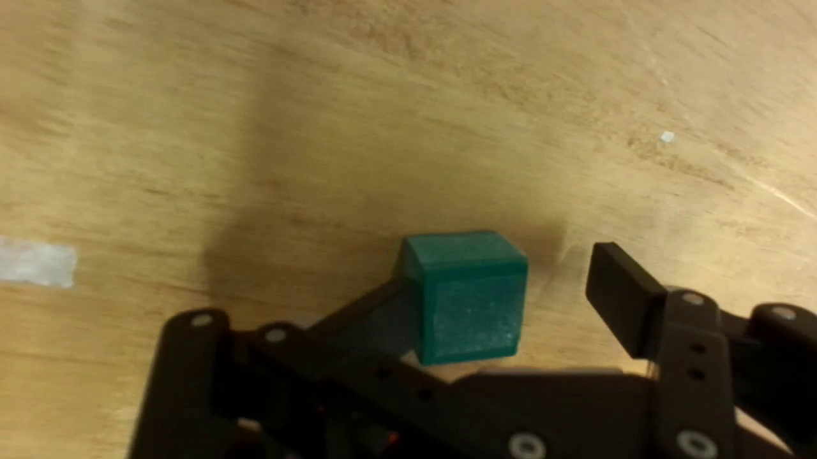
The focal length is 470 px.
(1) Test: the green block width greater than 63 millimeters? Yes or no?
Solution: No.
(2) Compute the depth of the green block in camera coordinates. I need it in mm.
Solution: 138 millimeters.
